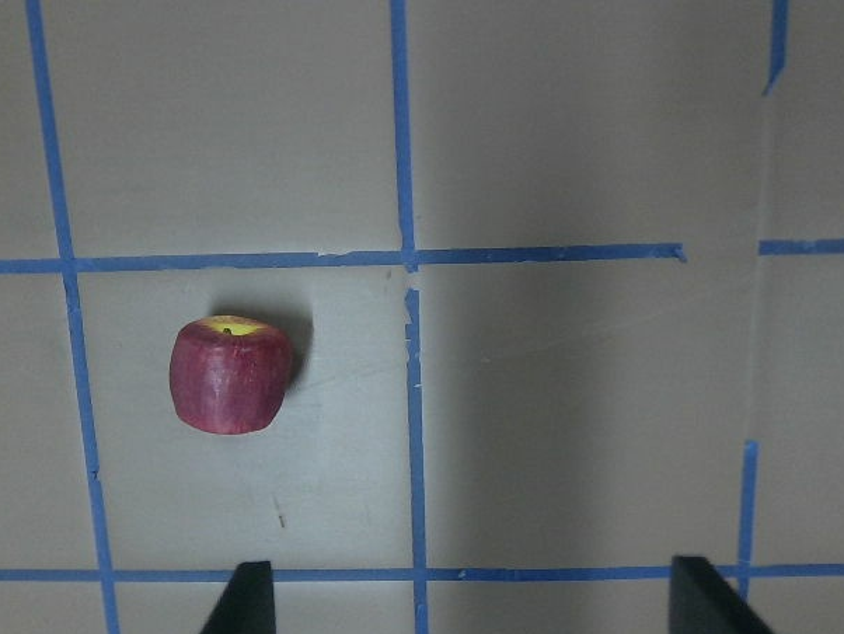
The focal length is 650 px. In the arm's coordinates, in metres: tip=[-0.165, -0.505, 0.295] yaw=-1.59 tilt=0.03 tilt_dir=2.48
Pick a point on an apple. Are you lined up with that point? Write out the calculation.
Apple: pixel (232, 361)
Going straight down, the gripper lands at: (446, 360)
Offset right in the picture ≈ -0.130 m
Offset up in the picture ≈ 0.014 m
Picture right, in the arm's axes = (cos(yaw), sin(yaw)) = (cos(-1.59), sin(-1.59)) = (-0.019, -1.000)
Picture up, in the arm's axes = (-sin(yaw), cos(yaw)) = (1.000, -0.019)
Move = offset right × picture right + offset up × picture up = -0.130 × (-0.019, -1.000) + 0.014 × (1.000, -0.019) = (0.016, 0.130) m
New position = tip + move = (-0.165, -0.505) + (0.016, 0.130) = (-0.149, -0.375) m
Distance to move = √(0.016² + 0.130²) = 0.131 m
Lined up (within 0.02 m)? 0.131 ≥ 0.02, so no
